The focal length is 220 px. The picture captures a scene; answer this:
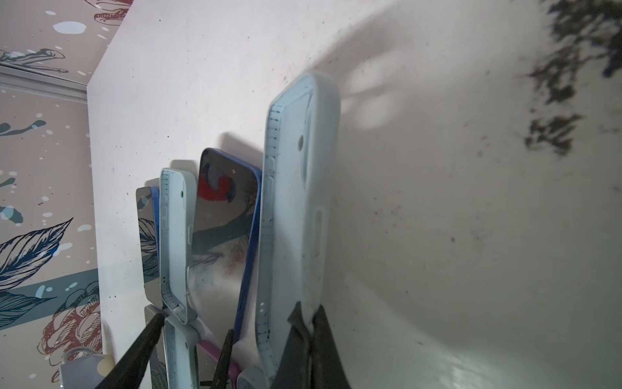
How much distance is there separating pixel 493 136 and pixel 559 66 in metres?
0.024

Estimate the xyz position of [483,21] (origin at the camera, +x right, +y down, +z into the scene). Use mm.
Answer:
(63, -57, 79)

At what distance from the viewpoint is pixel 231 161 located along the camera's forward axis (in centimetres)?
16.0

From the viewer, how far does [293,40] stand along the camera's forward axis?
132 millimetres

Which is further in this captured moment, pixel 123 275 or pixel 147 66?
pixel 123 275

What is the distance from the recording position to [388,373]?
10.7 centimetres

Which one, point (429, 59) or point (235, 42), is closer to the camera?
point (429, 59)

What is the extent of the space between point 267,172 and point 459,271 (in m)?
0.107

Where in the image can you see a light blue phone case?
[296, 201]

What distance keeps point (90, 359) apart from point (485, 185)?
75.4 cm

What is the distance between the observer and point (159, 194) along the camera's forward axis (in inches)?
9.93

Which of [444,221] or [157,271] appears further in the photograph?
[157,271]

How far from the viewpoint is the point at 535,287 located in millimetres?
74

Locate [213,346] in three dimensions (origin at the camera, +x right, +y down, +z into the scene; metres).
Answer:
(-0.090, 0.136, 0.205)

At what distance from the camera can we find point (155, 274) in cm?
28.5

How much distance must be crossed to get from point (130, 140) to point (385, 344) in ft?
1.404

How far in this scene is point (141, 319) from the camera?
0.353m

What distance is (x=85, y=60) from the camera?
0.477 m
